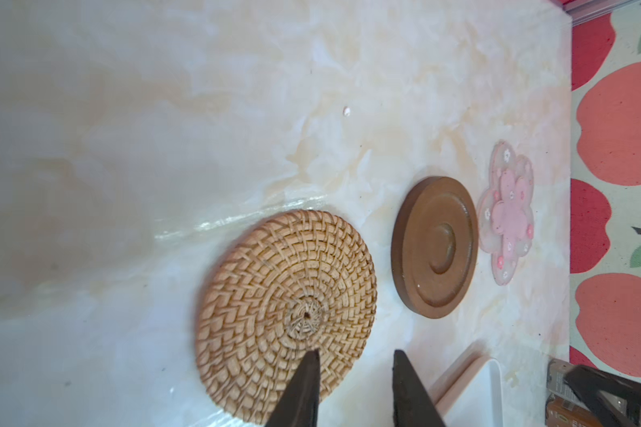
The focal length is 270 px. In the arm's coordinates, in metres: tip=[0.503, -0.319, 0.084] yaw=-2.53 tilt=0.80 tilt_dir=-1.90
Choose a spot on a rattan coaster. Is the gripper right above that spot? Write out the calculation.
Rattan coaster: pixel (285, 314)
Where the gripper would land: (281, 307)
Gap right in the picture ≈ 0.002 m
Gap up in the picture ≈ -0.004 m
Picture right, in the arm's axes = (cos(yaw), sin(yaw)) = (cos(-2.53), sin(-2.53)) = (-0.819, -0.574)
Picture up, in the arm's axes = (-sin(yaw), cos(yaw)) = (0.574, -0.819)
Move = gap right × picture right + gap up × picture up = 0.002 × (-0.819, -0.574) + (-0.004) × (0.574, -0.819) = (-0.004, 0.002) m
Target = tip + move = (0.503, -0.319) + (-0.004, 0.002) = (0.499, -0.317) m
Distance to move = √((-0.004)² + 0.002²) = 0.004 m
Lined up (within 0.02 m)? 0.004 < 0.02, so yes
